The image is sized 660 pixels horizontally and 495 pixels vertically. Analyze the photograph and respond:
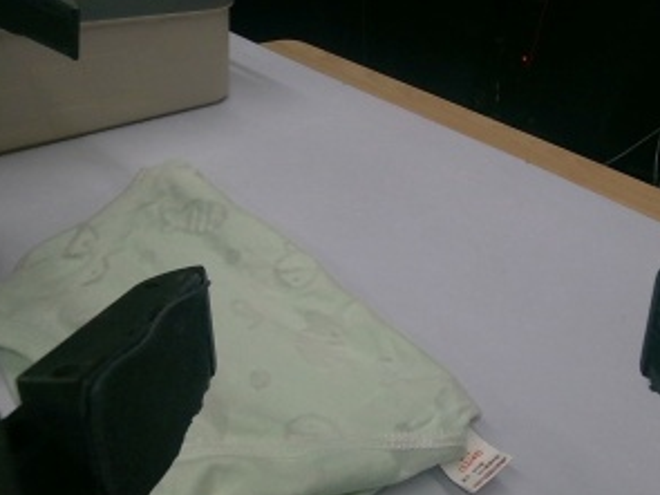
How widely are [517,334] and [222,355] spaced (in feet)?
0.447

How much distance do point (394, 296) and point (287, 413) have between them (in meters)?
0.087

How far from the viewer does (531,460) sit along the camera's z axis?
0.176 metres

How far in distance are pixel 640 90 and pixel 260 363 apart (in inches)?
65.58

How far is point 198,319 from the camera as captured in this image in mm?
87

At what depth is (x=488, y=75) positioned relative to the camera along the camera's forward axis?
1.763 m

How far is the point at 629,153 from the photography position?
152.2 cm

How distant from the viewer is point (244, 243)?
0.245 m

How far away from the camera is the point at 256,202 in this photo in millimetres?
305

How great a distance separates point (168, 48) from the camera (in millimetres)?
360

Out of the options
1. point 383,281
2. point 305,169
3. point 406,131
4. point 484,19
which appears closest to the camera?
point 383,281

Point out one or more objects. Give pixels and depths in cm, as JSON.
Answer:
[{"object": "cloth", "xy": [247, 312], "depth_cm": 22.4}]

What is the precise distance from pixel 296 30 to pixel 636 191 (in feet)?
3.778

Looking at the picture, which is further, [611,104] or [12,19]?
[611,104]

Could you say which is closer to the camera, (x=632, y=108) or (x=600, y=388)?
(x=600, y=388)

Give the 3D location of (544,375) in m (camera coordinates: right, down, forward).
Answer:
(0.096, 0.057, 0.208)

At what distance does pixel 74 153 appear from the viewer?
339 millimetres

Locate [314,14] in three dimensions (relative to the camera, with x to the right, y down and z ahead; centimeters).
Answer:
(-3.9, -63.3, 134.2)
